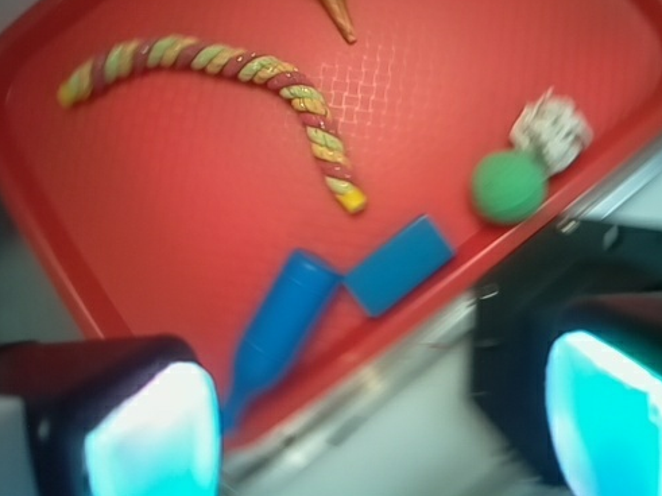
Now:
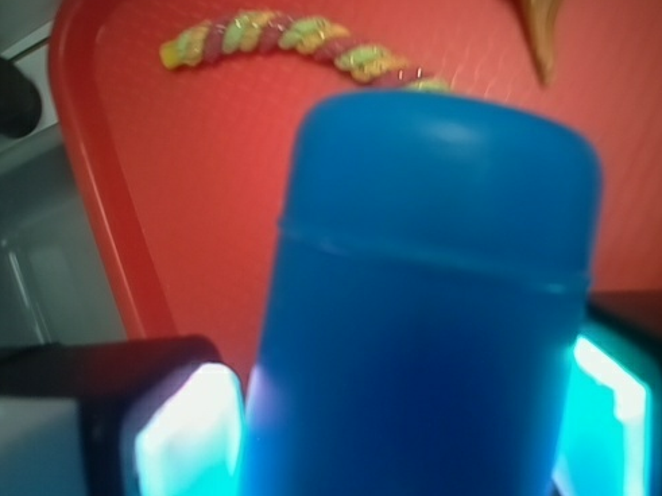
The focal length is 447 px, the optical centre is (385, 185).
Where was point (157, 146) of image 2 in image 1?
[70, 168]
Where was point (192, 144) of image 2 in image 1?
[97, 158]
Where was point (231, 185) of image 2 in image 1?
[134, 180]
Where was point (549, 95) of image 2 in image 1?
[355, 47]
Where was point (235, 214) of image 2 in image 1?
[143, 202]
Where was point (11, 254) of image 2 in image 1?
out of view
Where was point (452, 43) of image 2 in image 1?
[277, 31]
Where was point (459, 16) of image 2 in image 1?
[277, 11]
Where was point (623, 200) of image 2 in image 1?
[430, 108]
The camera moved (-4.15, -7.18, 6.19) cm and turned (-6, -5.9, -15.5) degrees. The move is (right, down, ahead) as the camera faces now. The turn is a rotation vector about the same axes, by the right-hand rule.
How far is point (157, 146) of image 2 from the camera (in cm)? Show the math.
In image 1: (70, 168)
Lens distortion: too large to triangulate
Estimated depth ≈ 23.6 cm
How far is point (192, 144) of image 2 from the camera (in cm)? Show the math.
In image 1: (97, 158)
Lens distortion: too large to triangulate
Estimated depth ≈ 23.3 cm
